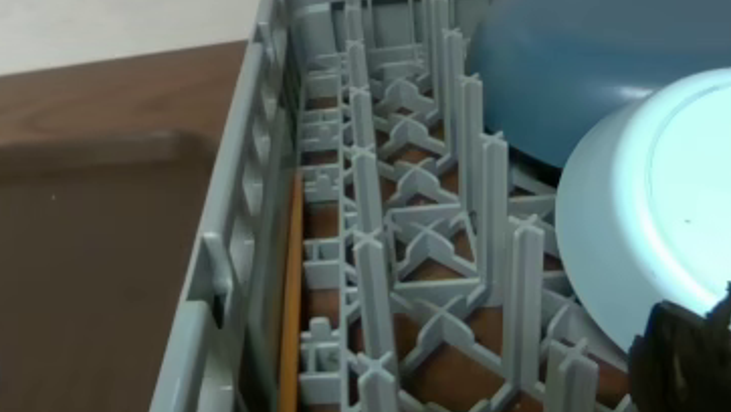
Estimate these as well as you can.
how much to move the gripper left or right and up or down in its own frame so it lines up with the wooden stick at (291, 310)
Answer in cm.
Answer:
left by 0.6, down by 12.9
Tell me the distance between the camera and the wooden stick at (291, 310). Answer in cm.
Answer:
29.8
